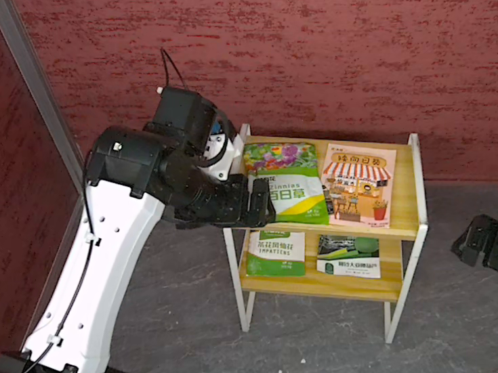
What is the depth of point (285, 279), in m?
0.852
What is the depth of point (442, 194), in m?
1.231
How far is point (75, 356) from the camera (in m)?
0.440
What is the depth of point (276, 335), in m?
0.971
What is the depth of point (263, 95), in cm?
106.9
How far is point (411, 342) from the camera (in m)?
0.966
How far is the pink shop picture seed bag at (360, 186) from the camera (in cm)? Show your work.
Edges: (328, 184), (393, 187)
True span ≈ 10.2 cm
Span in pixels = √((393 - 328)² + (187 - 184)²) = 65 px
Focal length ≈ 490 px
Distance = focal length · true span / span in pixels = 490 · 10.2 / 65 = 76.9 cm
